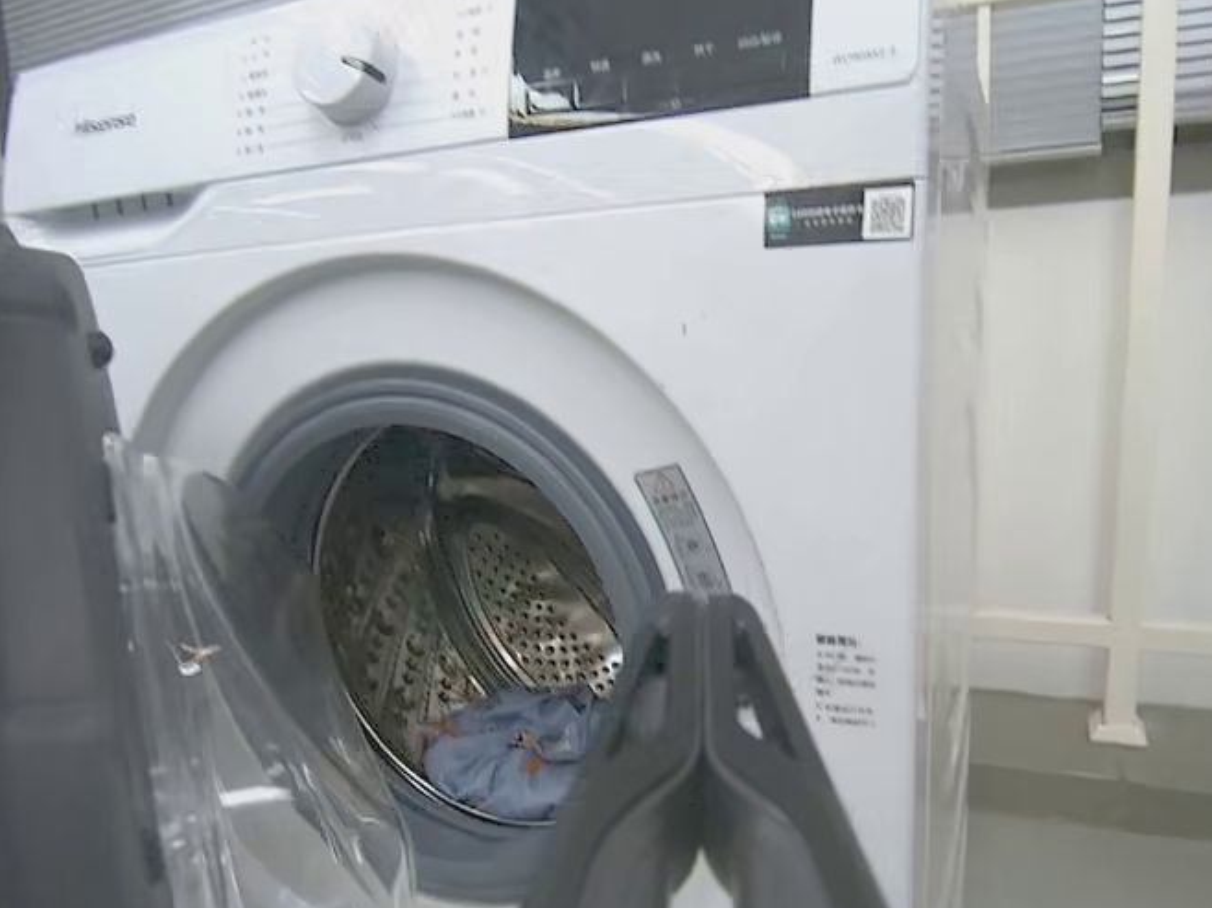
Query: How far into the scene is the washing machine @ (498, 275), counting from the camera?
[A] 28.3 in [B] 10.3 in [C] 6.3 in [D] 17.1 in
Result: [D]
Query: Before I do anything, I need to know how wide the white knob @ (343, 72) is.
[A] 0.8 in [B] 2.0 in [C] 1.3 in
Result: [B]
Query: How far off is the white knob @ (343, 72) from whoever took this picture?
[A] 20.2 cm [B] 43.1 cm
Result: [B]
